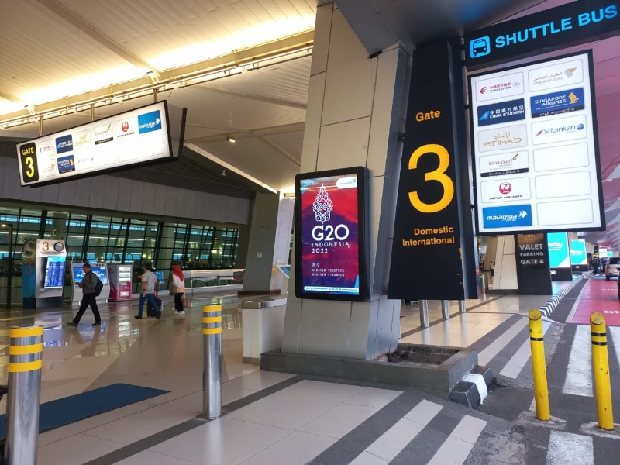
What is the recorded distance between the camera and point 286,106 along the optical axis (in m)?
10.0

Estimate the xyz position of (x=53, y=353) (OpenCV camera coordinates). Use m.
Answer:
(-4.33, 2.04, 7.16)

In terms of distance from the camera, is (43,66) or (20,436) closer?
(20,436)

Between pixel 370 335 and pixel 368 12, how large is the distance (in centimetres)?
359

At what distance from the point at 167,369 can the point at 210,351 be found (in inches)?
101

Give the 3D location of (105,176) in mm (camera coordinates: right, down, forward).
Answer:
(-8785, -2417, 18281)

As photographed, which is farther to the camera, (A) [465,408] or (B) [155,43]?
(B) [155,43]

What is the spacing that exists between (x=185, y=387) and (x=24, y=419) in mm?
2625

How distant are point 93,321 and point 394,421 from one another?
10644 millimetres

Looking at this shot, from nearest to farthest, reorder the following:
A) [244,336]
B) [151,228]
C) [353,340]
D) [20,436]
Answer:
[20,436], [353,340], [244,336], [151,228]

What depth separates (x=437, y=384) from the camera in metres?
4.34

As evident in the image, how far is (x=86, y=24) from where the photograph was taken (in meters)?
6.23

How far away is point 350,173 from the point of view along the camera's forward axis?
503cm

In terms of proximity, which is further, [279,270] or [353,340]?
[279,270]

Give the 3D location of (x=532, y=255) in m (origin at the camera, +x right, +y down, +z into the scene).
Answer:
(9.79, 1.00, 18.67)

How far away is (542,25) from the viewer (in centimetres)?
393

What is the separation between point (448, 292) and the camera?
4492 millimetres

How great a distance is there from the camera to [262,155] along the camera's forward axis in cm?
1541

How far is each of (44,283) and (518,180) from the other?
17212 millimetres

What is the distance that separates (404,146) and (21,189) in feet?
53.5

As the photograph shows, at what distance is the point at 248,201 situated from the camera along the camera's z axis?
82.1 ft

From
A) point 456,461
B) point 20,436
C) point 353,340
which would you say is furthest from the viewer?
point 353,340

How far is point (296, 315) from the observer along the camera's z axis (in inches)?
214
